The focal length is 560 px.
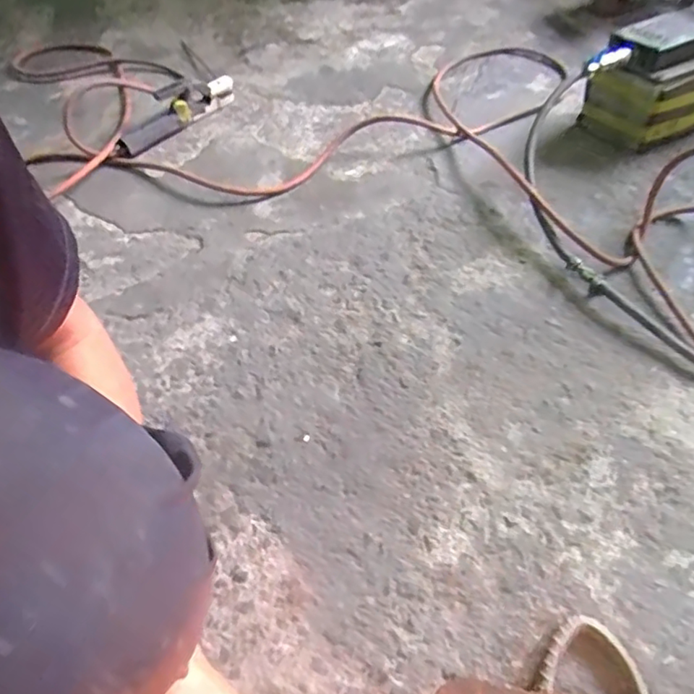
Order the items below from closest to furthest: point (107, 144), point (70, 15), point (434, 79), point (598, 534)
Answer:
point (598, 534)
point (107, 144)
point (434, 79)
point (70, 15)

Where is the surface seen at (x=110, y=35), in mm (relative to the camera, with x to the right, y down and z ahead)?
(-479, -630, 1126)

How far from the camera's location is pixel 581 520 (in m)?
0.584

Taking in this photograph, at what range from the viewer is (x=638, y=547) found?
576 mm

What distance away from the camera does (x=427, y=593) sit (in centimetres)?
54.2

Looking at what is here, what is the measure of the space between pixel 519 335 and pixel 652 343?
0.171 m

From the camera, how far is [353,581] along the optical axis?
1.785 ft

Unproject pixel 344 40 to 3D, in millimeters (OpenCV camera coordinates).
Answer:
(-5, -610, 1106)

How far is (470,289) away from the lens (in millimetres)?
727

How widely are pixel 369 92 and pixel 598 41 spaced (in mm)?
521

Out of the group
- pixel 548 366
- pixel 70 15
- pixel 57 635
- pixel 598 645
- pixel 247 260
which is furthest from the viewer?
pixel 70 15

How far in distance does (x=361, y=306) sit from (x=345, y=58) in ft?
2.030

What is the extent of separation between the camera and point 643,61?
2.852ft

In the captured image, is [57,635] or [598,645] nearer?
[57,635]

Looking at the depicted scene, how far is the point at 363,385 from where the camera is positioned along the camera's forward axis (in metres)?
0.652

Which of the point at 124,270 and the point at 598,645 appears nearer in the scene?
the point at 598,645

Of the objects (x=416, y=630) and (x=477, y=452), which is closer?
(x=416, y=630)

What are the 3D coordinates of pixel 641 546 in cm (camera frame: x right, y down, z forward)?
(30.5, 20.7, 57.6)

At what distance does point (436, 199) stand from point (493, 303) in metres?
0.204

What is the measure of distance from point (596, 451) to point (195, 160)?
0.727m

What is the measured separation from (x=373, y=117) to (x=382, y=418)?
0.585 m

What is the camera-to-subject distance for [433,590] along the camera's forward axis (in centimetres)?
54.4

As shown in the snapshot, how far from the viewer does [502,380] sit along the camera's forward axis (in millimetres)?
662
